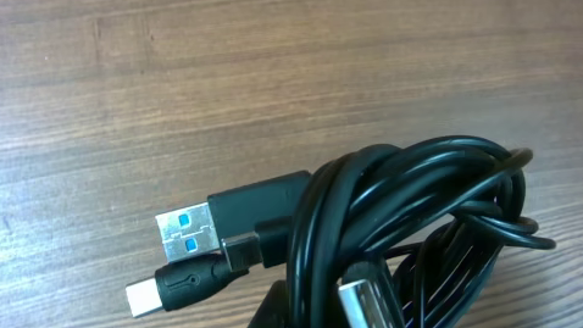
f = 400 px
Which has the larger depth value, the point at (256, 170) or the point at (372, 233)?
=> point at (256, 170)
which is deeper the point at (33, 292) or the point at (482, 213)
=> point at (33, 292)
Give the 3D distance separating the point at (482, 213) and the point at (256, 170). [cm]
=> 21.1
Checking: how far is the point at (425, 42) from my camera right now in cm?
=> 35.2
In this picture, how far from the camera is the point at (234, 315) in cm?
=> 28.2
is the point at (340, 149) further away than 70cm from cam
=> No.
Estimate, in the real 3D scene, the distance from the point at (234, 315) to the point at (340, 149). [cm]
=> 14.8
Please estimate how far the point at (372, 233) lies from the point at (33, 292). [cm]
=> 26.7
